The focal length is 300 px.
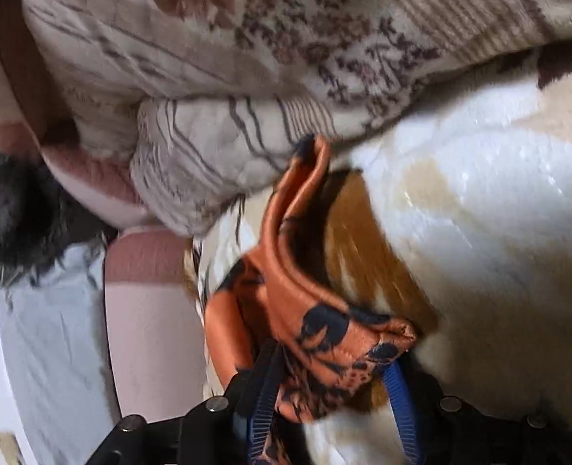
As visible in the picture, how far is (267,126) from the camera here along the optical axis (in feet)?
0.58

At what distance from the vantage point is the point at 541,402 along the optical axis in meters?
0.05

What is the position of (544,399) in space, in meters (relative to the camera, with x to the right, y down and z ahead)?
(0.074, 0.047, 0.052)

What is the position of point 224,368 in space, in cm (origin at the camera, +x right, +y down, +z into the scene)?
(-3.8, 7.8, 16.1)

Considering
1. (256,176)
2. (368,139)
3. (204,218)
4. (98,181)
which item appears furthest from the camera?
(98,181)

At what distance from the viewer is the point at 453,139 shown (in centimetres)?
9.3

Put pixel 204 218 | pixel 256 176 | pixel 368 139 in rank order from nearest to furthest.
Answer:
1. pixel 368 139
2. pixel 256 176
3. pixel 204 218

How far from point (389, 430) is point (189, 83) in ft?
0.75

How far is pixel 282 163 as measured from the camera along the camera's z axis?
7.74 inches

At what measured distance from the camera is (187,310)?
20.53 inches

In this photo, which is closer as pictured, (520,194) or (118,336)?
(520,194)

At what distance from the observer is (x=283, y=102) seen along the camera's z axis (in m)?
0.16

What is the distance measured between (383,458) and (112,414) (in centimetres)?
69.3

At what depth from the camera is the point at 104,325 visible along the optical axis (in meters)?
0.56

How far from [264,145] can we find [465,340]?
0.16 metres

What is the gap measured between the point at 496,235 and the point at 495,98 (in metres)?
0.05

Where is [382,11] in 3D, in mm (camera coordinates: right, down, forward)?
(31, -81, 82)

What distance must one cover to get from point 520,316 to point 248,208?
0.801ft

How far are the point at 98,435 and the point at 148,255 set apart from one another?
0.48 metres

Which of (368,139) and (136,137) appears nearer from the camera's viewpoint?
(368,139)

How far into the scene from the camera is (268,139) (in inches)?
7.23

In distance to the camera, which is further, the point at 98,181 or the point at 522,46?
the point at 98,181

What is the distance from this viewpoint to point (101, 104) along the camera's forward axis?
0.29 metres
